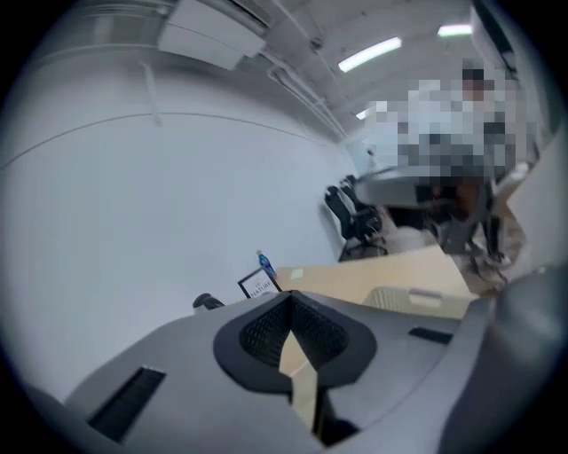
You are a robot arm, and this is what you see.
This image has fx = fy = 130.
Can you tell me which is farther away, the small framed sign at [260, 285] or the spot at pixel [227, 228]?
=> spot at pixel [227, 228]
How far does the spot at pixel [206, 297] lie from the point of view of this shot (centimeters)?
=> 47.3
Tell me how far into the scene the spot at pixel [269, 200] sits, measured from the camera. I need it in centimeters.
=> 118.8
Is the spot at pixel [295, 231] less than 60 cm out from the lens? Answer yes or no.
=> no
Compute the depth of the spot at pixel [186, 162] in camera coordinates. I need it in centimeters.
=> 69.0
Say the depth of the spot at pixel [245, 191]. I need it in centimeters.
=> 100.5
